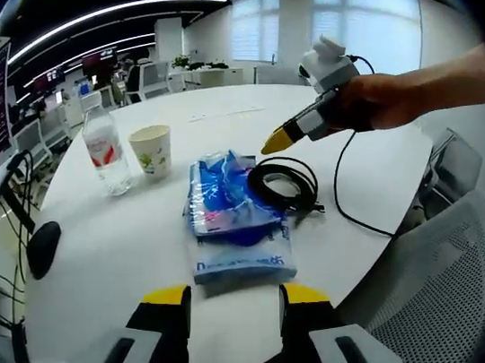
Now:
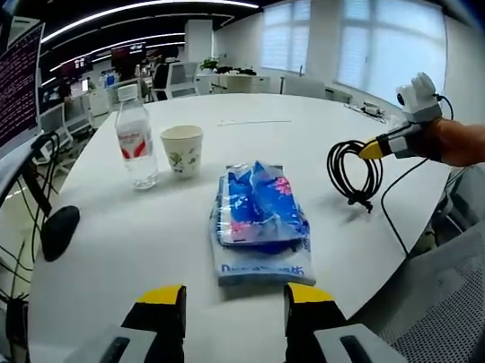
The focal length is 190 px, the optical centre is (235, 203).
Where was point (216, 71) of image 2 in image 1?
[187, 68]
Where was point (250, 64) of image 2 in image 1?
[221, 58]
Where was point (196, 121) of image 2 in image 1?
[165, 120]
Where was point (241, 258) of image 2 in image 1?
[216, 253]
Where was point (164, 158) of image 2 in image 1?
[135, 161]
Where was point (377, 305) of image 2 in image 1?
[367, 287]
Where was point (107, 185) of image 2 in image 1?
[84, 195]
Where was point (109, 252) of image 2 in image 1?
[90, 262]
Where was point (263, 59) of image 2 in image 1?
[234, 51]
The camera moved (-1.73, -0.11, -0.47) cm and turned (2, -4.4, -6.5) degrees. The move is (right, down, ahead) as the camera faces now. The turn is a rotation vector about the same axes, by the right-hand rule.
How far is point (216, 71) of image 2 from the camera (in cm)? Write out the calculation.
Match in image 1: (187, 68)
Lens distortion: too large to triangulate
Estimated depth: about 297.9 cm
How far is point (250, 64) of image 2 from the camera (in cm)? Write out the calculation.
Match in image 1: (221, 58)
Lens distortion: too large to triangulate
Estimated depth: about 372.8 cm
